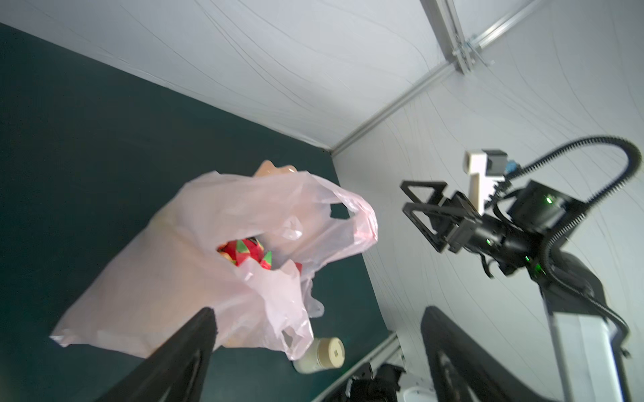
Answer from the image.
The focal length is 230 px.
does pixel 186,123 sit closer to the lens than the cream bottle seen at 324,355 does no
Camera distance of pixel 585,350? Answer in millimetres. 301 mm
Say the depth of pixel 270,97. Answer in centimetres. 68.0 cm
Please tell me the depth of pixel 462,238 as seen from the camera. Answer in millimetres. 331 mm
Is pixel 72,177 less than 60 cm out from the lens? yes
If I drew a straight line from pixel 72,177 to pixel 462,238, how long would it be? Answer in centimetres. 60.9 cm
